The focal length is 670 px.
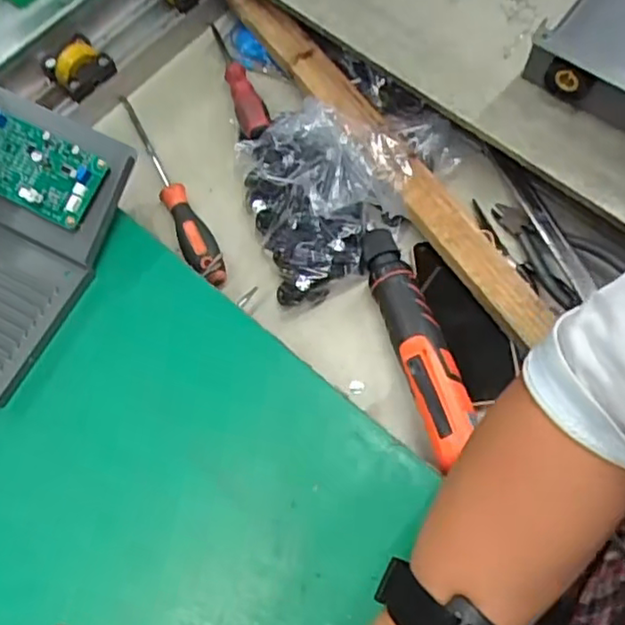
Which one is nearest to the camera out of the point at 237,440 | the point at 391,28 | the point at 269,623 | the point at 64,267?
the point at 269,623

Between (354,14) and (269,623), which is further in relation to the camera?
(354,14)

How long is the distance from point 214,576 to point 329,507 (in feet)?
0.290

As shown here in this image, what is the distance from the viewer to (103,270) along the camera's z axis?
51.6 cm

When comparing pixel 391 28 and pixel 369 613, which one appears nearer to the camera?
pixel 369 613

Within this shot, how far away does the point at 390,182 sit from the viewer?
581 millimetres

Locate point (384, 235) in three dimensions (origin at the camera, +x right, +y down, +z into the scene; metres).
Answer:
(0.065, -0.070, 0.607)

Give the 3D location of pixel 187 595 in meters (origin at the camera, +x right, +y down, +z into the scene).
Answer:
(-0.082, 0.185, 0.437)

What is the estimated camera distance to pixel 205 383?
48.5cm

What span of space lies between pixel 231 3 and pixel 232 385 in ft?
1.333

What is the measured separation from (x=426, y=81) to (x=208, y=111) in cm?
22.4

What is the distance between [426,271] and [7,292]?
35.1 centimetres

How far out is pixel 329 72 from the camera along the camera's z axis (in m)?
0.642

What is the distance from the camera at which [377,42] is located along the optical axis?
600mm

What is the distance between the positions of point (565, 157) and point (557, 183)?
0.023m

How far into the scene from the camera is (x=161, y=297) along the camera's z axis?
50.1 cm

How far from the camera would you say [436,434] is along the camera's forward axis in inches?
19.71

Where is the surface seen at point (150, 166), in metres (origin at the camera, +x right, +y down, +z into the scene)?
(-0.155, -0.139, 0.638)

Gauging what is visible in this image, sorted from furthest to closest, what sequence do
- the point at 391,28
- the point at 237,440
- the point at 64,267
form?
1. the point at 391,28
2. the point at 64,267
3. the point at 237,440

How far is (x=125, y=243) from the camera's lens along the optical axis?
525 mm

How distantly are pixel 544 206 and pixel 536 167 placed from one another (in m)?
0.041

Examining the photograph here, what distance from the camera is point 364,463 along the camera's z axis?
0.469m

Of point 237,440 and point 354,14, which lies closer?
point 237,440
